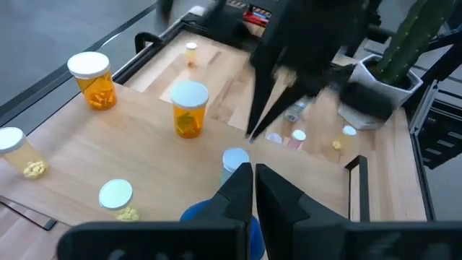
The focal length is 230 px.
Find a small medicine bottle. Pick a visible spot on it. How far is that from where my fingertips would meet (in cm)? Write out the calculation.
Where the fingertips would meet: at (254, 173), depth: about 11.0 cm
Small medicine bottle: at (89, 66), depth: about 28.0 cm
Forward = object depth - fingertip depth = 28.0 - 11.0 = 17.0 cm
Right of the fingertips: about -18.4 cm
Down from the fingertips: about -9.9 cm
Straight-line distance = sqrt(forward^2 + right^2 + down^2) = sqrt(17.0^2 + (-18.4)^2 + (-9.9)^2) = 26.9 cm
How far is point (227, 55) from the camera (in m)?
0.70
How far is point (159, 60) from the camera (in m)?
0.64
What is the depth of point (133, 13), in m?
2.35
